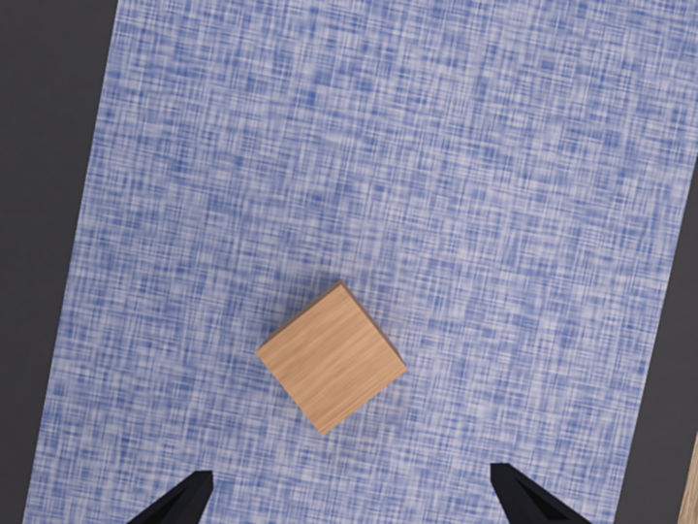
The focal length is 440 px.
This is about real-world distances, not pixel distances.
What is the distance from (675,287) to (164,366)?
0.274 metres

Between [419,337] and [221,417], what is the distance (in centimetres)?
11.3

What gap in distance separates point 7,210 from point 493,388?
0.271 meters

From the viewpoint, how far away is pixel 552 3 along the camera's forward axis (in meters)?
0.226

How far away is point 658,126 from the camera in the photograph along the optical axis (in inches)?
9.03

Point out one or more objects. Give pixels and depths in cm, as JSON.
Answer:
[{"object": "block", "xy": [332, 357], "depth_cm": 19.4}]

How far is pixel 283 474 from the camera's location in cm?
23.3

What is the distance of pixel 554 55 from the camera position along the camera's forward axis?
22.7 centimetres

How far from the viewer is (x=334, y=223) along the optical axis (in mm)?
229

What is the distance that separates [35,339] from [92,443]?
63mm

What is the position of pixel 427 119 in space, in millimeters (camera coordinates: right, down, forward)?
(41, -74, 227)

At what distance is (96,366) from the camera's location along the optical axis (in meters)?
0.229

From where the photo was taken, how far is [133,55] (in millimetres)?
224

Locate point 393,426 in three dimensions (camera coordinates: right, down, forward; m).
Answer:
(0.023, 0.087, 0.233)

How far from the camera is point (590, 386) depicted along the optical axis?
0.234m
